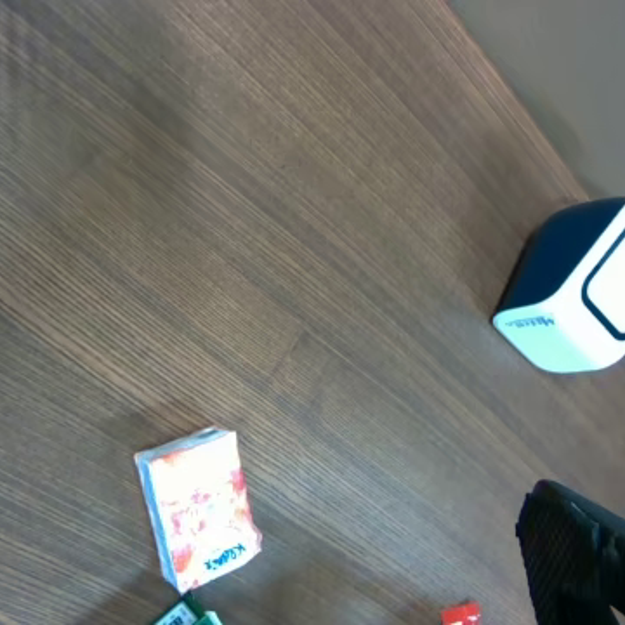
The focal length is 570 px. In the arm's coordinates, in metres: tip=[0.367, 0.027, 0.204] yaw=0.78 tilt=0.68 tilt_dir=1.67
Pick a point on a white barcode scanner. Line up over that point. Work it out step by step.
White barcode scanner: pixel (608, 257)
Where the gripper would land: (50, 400)
Offset right in the picture ≈ 0.358 m
Offset up in the picture ≈ 0.092 m
Picture right, in the arm's axes = (cos(yaw), sin(yaw)) = (cos(0.78), sin(0.78)) = (0.711, 0.703)
Picture up, in the arm's axes = (-sin(yaw), cos(yaw)) = (-0.703, 0.711)
Move = offset right * picture right + offset up * picture up = 0.358 * (0.711, 0.703) + 0.092 * (-0.703, 0.711) = (0.190, 0.317) m
Goal = tip + move = (0.367, 0.027) + (0.190, 0.317) = (0.557, 0.344) m
Length of the move = sqrt(0.190^2 + 0.317^2) = 0.370 m
Lined up to begin with (within 0.02 m)? 0.370 >= 0.02, so no
